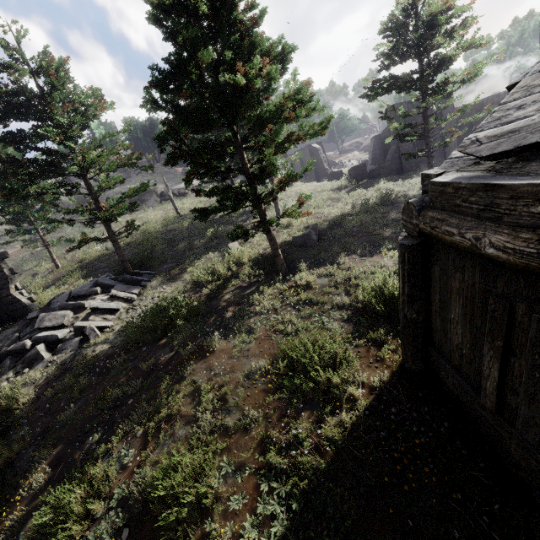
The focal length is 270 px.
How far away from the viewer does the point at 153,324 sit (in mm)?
8781

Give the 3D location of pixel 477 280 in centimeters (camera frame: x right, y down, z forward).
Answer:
(251, 13, 327)

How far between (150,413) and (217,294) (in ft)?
15.9

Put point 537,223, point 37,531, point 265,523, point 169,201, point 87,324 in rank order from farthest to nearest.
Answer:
point 169,201 > point 87,324 > point 37,531 > point 265,523 > point 537,223

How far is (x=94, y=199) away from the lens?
1344cm

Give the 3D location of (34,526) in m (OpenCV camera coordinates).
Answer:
(-3.94, 4.28, 4.51)

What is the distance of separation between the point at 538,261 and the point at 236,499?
187 inches

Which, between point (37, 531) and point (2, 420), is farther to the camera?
point (2, 420)

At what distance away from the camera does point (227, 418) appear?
17.1ft

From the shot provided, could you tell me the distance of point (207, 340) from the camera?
24.4 ft

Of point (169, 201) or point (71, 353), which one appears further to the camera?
point (169, 201)

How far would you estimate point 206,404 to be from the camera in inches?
219

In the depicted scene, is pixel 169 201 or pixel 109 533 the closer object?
pixel 109 533

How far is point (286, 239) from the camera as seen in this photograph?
1486cm

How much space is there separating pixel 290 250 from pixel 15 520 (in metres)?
11.0

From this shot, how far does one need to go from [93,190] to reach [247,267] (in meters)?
9.00

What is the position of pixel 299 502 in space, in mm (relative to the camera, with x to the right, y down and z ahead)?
(419, 3252, 3777)

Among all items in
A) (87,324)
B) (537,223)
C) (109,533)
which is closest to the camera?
(537,223)

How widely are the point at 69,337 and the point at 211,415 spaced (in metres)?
7.99

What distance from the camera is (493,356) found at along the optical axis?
3207 mm

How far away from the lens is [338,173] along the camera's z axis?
29.3m

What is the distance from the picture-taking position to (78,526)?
4168 mm

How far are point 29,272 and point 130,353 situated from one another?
21635mm
